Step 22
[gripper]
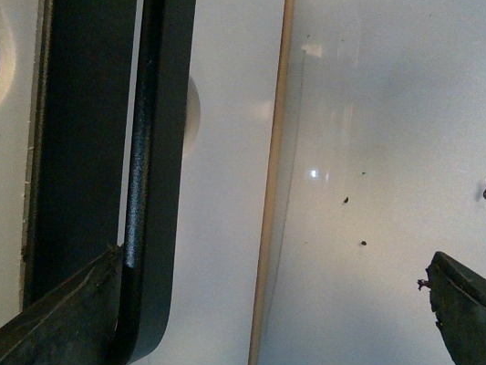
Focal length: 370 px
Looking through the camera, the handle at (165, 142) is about 9.2 cm away.
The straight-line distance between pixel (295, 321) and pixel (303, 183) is 9.3 cm.
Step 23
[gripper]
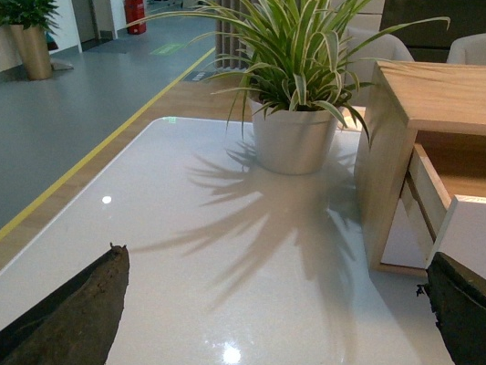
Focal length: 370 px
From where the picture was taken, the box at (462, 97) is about 41.0 cm away.
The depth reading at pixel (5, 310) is 41.4 cm.
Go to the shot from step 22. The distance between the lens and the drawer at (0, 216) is 8.9 cm.
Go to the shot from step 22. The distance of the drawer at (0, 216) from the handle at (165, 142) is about 4.4 cm.
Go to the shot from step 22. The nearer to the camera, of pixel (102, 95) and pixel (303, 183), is pixel (102, 95).
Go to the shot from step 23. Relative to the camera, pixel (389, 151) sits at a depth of 41.4 cm.
